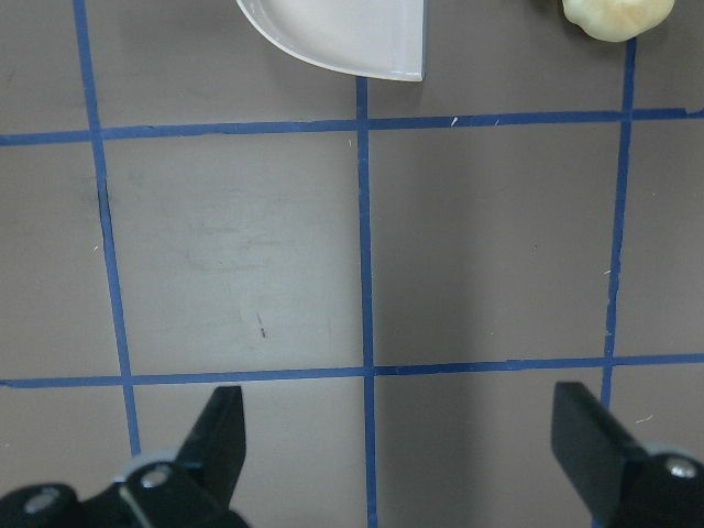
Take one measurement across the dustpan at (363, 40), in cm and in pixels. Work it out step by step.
Real size ≈ 13.2 cm
Endpoints: (268, 40), (424, 40)
Size in the image = 424 - 268 = 156 px
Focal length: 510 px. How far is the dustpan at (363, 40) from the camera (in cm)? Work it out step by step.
Distance from the camera = focal length · real size / size in the image = 510 · 13.2 / 156 = 43.2 cm
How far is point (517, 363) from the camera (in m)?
0.510
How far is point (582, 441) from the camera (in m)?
0.122
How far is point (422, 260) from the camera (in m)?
0.487
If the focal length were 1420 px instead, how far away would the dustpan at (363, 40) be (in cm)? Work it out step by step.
Distance from the camera = focal length · real size / size in the image = 1420 · 13.2 / 156 = 120.2 cm
